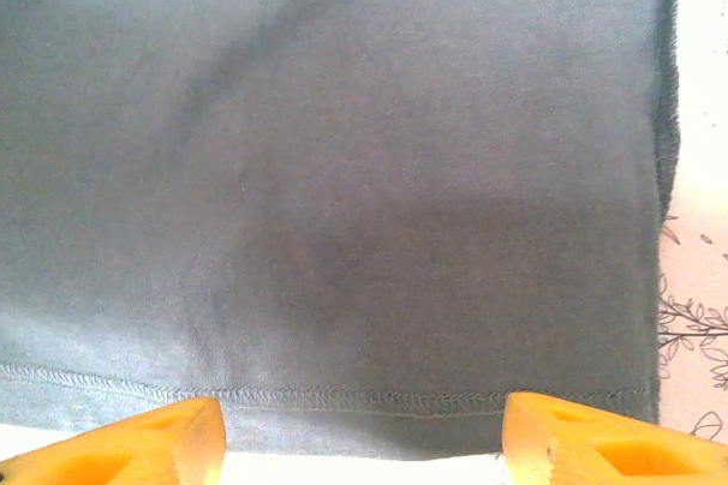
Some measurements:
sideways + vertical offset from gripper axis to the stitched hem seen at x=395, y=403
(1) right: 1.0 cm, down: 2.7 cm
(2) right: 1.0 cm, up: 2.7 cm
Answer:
(1) right: 1.0 cm, down: 2.7 cm
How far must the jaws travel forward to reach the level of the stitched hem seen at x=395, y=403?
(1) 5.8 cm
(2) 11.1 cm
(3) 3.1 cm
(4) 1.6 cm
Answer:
(3) 3.1 cm
